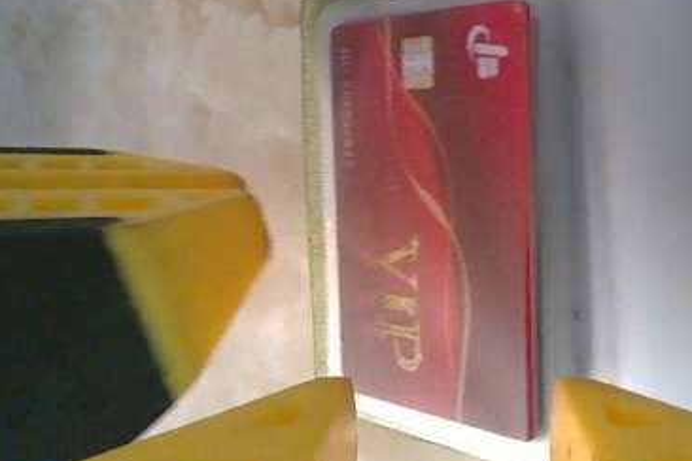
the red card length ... 8.4 centimetres
